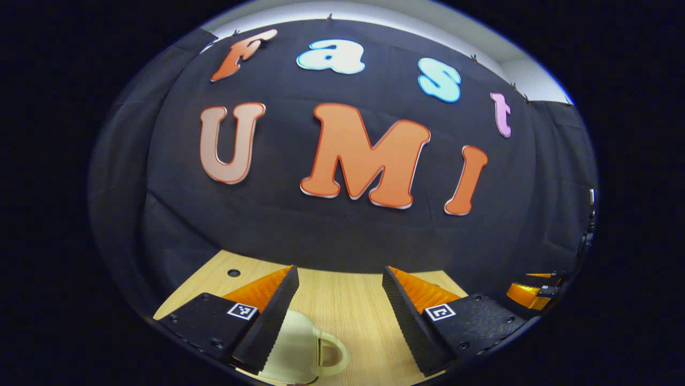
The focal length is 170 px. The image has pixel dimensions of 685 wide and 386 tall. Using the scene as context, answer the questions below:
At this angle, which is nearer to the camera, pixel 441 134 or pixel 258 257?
pixel 441 134

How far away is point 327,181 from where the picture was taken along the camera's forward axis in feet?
1.555

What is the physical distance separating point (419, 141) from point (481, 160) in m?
0.264

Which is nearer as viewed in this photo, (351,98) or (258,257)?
(351,98)

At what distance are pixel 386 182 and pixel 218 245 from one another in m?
0.711

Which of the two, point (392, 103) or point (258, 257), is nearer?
point (392, 103)

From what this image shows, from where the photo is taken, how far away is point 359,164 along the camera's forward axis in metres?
0.442

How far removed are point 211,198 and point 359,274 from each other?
633 mm

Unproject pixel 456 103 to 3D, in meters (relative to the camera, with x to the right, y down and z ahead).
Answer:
(0.347, -0.316, 0.355)

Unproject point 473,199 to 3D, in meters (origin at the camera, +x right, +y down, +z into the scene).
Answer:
(0.463, 0.011, 0.469)

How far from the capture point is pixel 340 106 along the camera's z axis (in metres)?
0.390

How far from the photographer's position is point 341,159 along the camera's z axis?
0.443 meters

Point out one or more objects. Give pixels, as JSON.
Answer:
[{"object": "green cup", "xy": [297, 348]}]

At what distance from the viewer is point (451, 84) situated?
1.062 feet

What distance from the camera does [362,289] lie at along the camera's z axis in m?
0.481

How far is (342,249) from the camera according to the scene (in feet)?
1.811

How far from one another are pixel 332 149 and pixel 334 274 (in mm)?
480

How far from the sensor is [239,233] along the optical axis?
0.545 m
